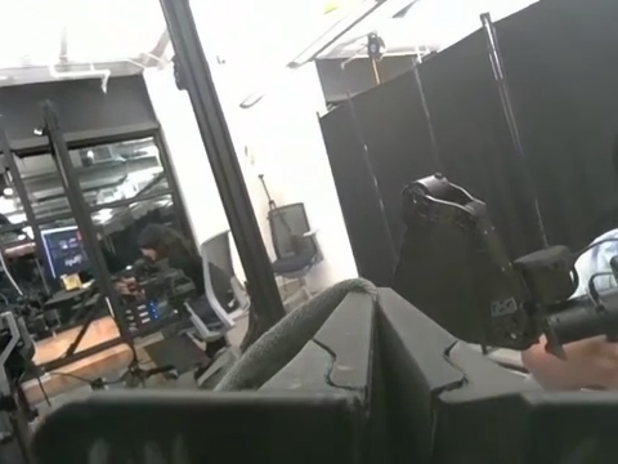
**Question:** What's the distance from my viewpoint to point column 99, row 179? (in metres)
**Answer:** about 4.07 m

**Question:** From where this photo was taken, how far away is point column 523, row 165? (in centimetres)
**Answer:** about 185 cm

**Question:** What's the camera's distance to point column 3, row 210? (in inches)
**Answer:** about 144 in

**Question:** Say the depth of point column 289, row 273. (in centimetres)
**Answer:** about 433 cm

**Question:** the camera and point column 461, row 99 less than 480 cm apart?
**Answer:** yes

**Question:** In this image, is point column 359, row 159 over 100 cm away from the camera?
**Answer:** yes

